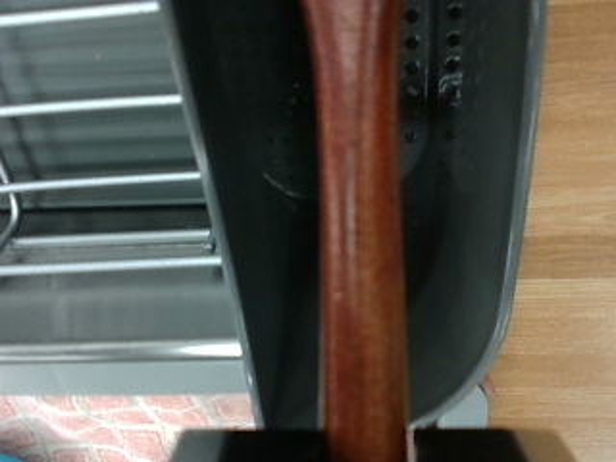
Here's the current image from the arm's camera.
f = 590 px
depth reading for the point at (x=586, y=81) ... 0.244 metres
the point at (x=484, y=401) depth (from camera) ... 0.180 metres
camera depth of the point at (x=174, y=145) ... 0.235 metres
